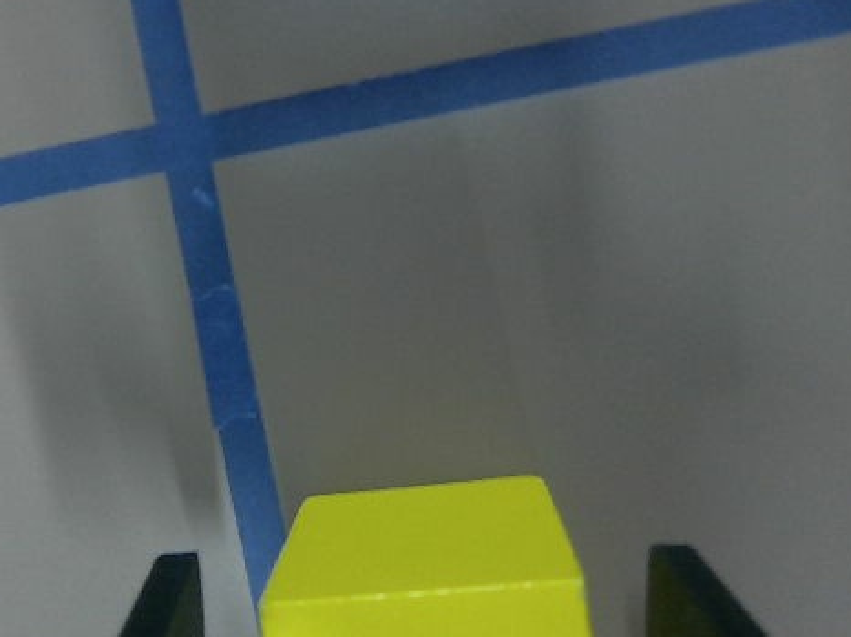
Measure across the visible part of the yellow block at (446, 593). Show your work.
Actual size ≈ 4.8 cm
Edge pixels: (265, 593), (583, 593)
Size in the image = 583 - 265 = 318 px
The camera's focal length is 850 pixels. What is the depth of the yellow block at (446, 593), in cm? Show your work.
Distance = focal length × actual size / size in the image = 850 × 4.8 / 318 = 12.8 cm
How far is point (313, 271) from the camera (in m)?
0.174
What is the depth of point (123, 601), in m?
0.183
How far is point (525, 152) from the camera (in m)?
0.169
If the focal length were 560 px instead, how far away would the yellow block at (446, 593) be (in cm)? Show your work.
Distance = focal length × actual size / size in the image = 560 × 4.8 / 318 = 8.5 cm
